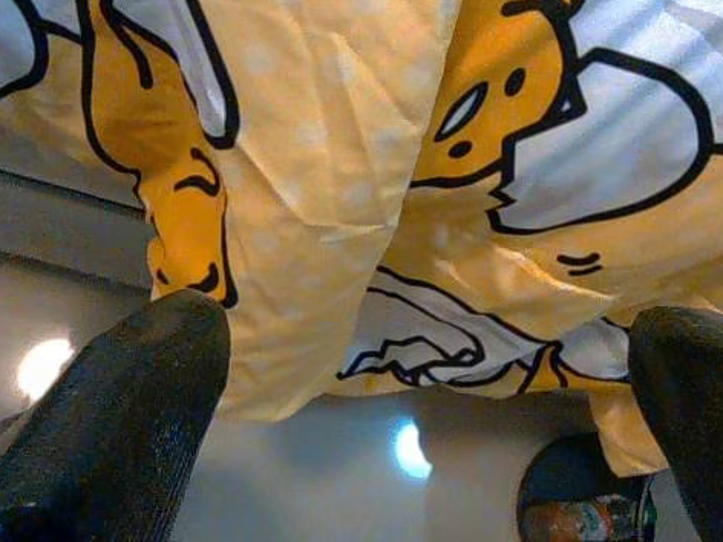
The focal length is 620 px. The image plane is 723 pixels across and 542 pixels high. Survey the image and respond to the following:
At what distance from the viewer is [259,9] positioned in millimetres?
211

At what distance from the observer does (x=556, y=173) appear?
0.289 metres

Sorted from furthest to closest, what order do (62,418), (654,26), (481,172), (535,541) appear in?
(535,541) → (481,172) → (654,26) → (62,418)

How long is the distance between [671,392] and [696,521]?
0.70 inches

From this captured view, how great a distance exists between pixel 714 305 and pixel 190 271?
1.037ft

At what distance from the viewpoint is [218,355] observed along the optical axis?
0.102 meters

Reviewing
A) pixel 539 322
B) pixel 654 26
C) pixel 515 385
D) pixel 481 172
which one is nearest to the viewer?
pixel 654 26

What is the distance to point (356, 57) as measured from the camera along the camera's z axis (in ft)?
0.687

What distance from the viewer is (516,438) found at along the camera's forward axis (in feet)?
2.607

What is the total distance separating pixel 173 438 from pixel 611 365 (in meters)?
0.461

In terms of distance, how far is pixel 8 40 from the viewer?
276mm

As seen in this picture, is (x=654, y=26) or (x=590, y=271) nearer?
(x=654, y=26)

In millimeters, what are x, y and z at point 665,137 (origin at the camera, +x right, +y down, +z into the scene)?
(134, -59, 268)

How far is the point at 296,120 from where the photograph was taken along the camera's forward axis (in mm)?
226

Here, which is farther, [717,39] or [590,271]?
[590,271]

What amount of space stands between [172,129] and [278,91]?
3.68 inches

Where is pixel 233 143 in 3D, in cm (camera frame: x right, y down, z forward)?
(-5.0, -5.0, 24.6)

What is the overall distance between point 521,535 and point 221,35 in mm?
727

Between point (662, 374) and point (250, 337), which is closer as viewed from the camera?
point (662, 374)

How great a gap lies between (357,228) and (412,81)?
67 millimetres

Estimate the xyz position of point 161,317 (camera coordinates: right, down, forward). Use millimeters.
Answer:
(-28, 7, 89)

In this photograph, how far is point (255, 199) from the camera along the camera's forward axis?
255 mm

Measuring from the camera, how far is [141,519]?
7.2 centimetres
